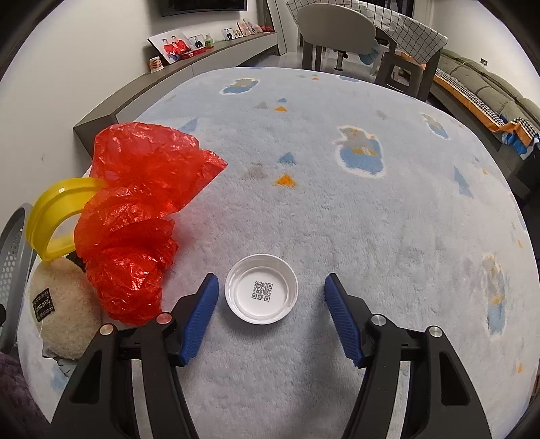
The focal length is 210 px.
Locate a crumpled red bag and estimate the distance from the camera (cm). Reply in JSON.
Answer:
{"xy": [142, 209], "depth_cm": 9.2}

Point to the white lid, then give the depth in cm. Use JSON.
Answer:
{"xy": [262, 293], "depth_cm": 12.0}

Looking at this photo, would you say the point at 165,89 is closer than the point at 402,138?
No

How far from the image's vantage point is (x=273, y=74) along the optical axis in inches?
12.83

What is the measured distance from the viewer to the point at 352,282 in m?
0.122

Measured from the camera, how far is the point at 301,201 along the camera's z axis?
15.5 cm

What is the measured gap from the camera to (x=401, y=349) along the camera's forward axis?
6.1 centimetres

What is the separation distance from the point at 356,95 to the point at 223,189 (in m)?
0.294

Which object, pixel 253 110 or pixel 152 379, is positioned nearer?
pixel 152 379

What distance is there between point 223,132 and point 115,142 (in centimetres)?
14.1

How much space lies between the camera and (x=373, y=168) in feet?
0.578

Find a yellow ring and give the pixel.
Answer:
(57, 209)

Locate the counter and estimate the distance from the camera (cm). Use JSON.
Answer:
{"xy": [388, 220], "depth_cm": 14.6}

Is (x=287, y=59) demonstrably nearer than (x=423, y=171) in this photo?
No

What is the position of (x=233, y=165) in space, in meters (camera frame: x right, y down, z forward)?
(-0.034, -0.058, 0.178)

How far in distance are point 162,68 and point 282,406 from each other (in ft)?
4.140

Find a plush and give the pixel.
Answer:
(64, 314)

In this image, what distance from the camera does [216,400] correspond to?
0.085m

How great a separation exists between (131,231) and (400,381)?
0.585 ft

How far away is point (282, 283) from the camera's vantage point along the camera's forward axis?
0.123m

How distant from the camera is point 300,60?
2023 mm

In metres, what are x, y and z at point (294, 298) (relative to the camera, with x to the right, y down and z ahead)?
(0.013, 0.038, 0.112)
